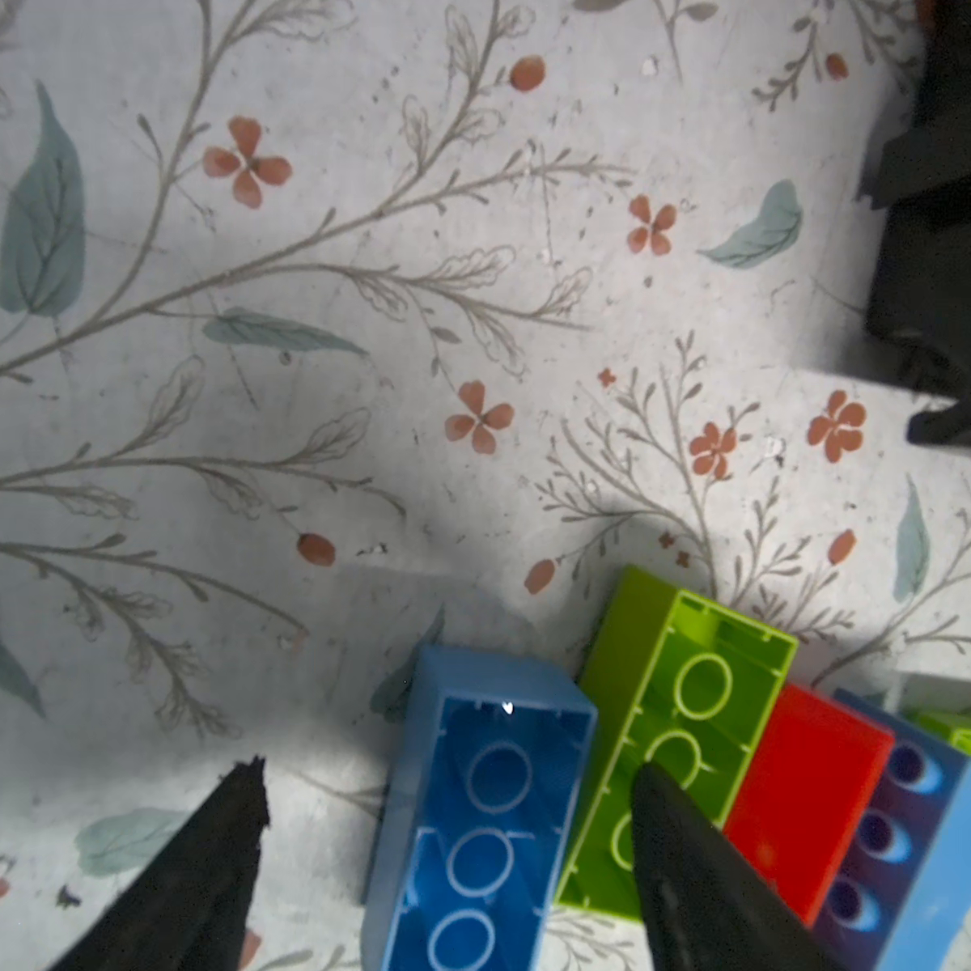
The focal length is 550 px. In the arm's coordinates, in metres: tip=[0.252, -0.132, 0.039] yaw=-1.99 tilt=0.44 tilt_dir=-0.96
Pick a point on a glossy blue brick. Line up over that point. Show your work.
Glossy blue brick: pixel (482, 840)
Going straight down, the gripper lands at: (434, 770)
Error right in the picture ~ 0.010 m
Error up in the picture ~ -0.014 m
Picture right, in the arm's axes = (cos(yaw), sin(yaw)) = (cos(-1.99), sin(-1.99)) = (-0.407, -0.913)
Picture up, in the arm's axes = (-sin(yaw), cos(yaw)) = (0.913, -0.407)
Move = error right * picture right + error up * picture up = 0.010 * (-0.407, -0.913) + (-0.014) * (0.913, -0.407) = (-0.017, -0.003) m
Target = tip + move = (0.252, -0.132) + (-0.017, -0.003) = (0.235, -0.135) m
Length of the move = sqrt((-0.017)**2 + (-0.003)**2) = 0.017 m
Already lined up (within 0.02 m)? 0.017 < 0.02, so yes
